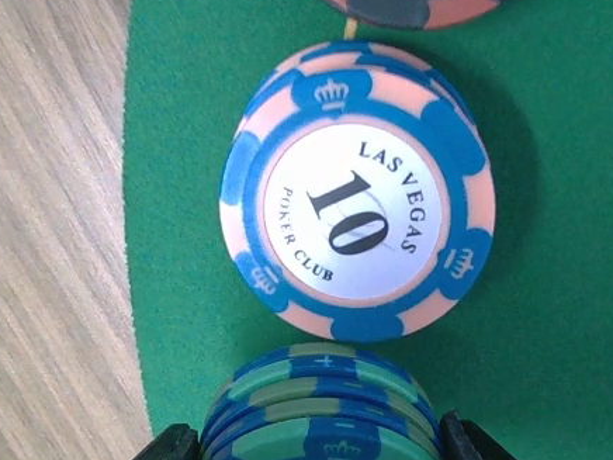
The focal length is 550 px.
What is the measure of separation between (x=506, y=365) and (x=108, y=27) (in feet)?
0.309

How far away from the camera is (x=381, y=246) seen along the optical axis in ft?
0.261

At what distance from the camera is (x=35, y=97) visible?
0.109 meters

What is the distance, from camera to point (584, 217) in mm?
88

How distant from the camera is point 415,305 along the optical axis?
0.081 m

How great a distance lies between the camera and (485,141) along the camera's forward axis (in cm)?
8.9

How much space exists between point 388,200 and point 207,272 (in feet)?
0.144

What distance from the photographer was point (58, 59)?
4.17 inches

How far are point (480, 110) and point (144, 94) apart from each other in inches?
2.31

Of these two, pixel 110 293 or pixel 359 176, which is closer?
pixel 359 176

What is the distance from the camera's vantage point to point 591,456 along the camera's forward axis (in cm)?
9.8

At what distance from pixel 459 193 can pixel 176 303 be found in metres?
0.061

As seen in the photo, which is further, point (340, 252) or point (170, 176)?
point (170, 176)

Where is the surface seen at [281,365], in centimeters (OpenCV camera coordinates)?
(-0.4, 2.2, 8.8)

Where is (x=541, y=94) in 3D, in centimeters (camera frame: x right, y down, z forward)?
(3.7, -2.1, 8.6)

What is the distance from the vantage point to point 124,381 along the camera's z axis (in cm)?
12.1

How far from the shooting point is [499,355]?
3.82 inches

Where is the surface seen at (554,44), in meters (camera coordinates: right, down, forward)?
(0.038, -0.028, 0.084)

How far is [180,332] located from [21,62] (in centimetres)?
6.0

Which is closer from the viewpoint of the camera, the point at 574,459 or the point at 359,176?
the point at 359,176
